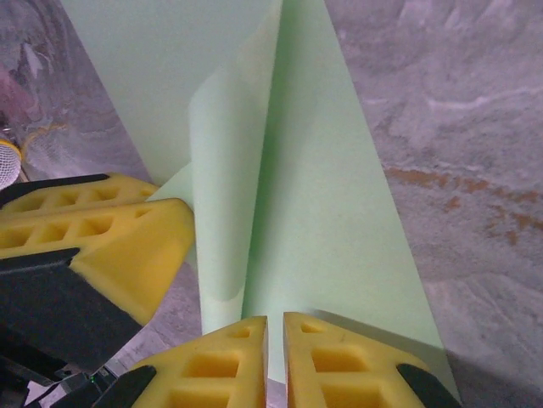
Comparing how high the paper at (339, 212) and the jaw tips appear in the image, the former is higher.
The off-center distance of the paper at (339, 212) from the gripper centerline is 1.5 cm right.
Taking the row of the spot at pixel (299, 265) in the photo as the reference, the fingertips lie below it.
